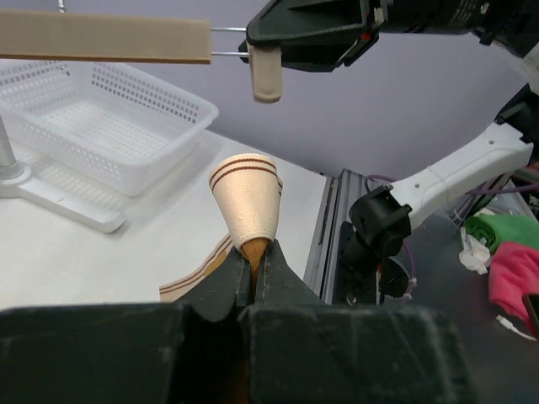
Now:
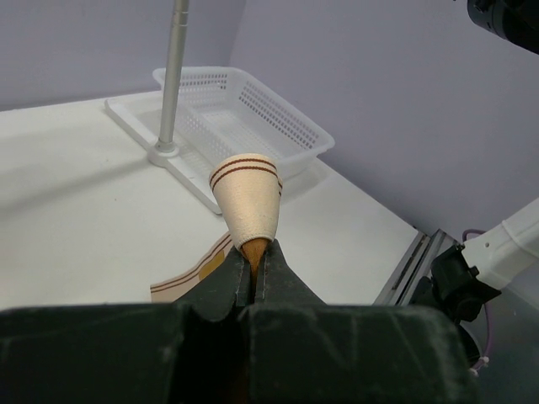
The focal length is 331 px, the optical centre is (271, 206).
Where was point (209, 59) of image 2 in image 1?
hidden
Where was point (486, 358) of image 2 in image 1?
[414, 279]
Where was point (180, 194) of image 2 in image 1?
[52, 223]
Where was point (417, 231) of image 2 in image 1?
[325, 177]
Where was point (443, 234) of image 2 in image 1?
[348, 172]
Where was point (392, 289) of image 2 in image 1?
[319, 244]
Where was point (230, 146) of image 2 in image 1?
[97, 148]
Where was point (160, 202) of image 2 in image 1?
[27, 243]
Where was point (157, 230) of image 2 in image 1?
[33, 281]
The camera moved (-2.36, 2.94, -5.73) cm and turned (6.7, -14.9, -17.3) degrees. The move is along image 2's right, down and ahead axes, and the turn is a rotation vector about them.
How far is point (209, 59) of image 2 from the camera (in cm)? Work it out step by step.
Match in image 1: hidden, so can't triangulate
Depth by eye ~ 89.7 cm
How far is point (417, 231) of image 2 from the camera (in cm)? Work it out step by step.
Match in image 1: (325, 177)
Lens distortion: small
Without the rotation = (325, 177) rotated by (-6.7, 14.9, 17.3) degrees = (419, 247)
Shift in y = 247 - 231 = 16 px
Pixels from centre = 247 - 206 = 41 px
Depth = (focal length * move down - pixels from centre * move ahead) / shift = (331 * 2.94 - 41 * (-5.73)) / 16 = (973.14 - (-234.93)) / 16 = 1208.07 / 16 = 75.5 cm
